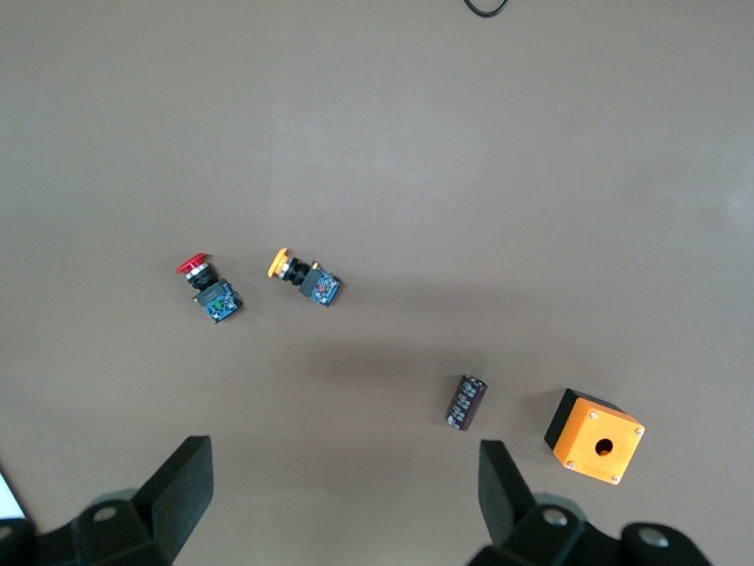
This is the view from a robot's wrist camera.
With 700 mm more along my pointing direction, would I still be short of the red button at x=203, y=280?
No.
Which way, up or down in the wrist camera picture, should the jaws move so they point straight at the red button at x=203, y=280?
up
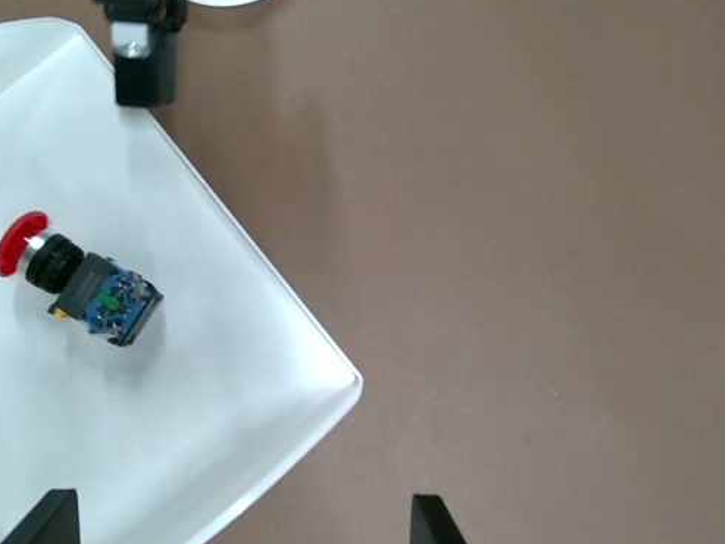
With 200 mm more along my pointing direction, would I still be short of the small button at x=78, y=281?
No.
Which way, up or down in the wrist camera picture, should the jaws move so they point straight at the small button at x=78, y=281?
up
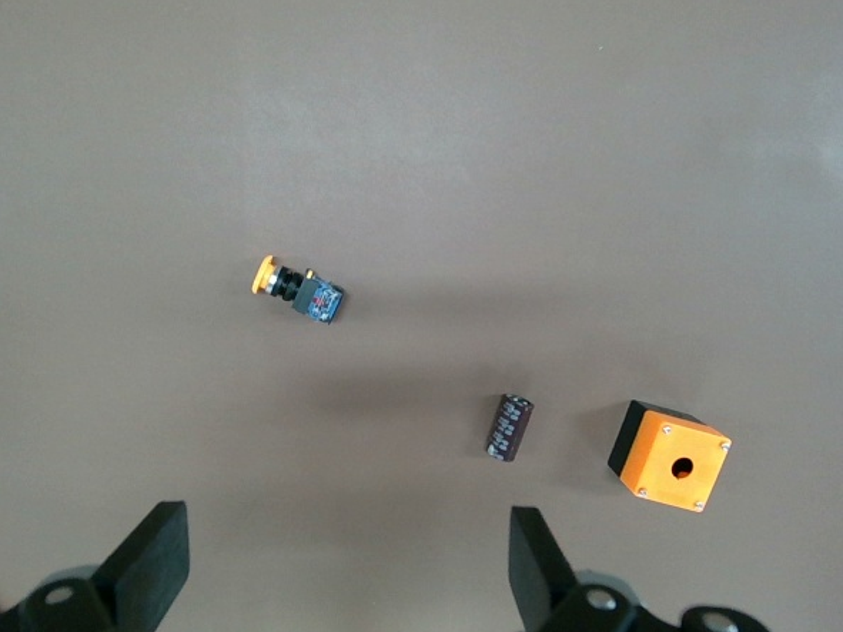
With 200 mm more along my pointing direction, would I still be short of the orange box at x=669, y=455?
Yes.
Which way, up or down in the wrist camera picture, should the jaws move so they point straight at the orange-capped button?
up
